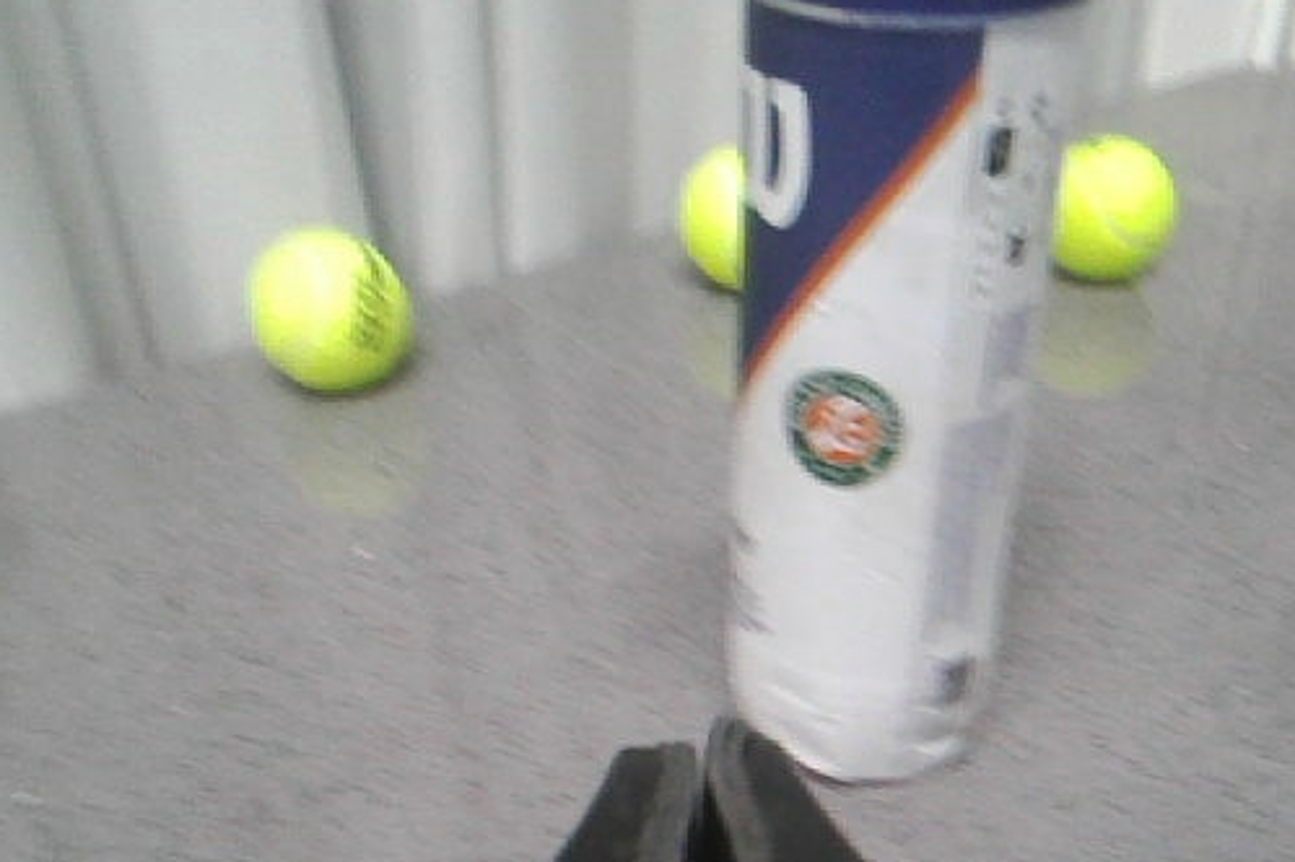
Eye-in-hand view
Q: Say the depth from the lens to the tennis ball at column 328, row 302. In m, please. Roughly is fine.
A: Maybe 0.52 meters.
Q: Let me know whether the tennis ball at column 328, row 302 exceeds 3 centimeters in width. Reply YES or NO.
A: YES.
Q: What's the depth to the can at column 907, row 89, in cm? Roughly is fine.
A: I'd estimate 24 centimeters.
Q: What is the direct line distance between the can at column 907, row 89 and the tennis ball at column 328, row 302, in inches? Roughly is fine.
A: Roughly 13 inches in a straight line.
